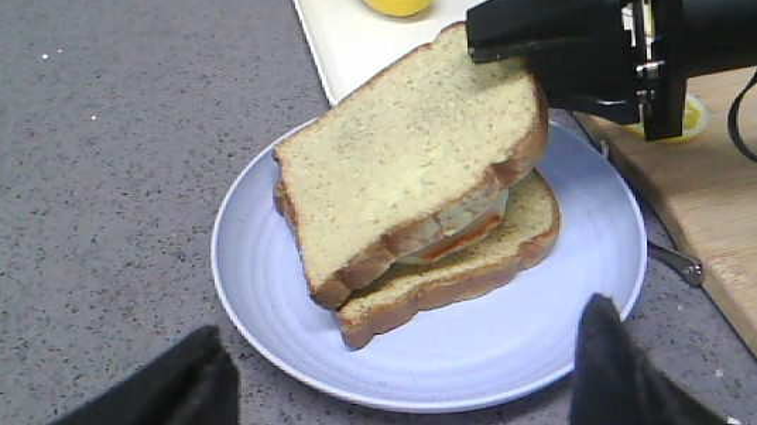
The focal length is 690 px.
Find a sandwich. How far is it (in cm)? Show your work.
Location: (397, 180)
Endpoints: (302, 267), (546, 109)
Apparent size = sqrt((546 - 302)^2 + (267 - 109)^2) = 291 px
Real size ≈ 13.7 cm
Distance from the camera = focal length * real size / apparent size = 690 * 13.7 / 291 = 32.5 cm
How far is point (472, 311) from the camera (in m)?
0.356
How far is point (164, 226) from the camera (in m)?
0.410
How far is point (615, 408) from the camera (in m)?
0.098
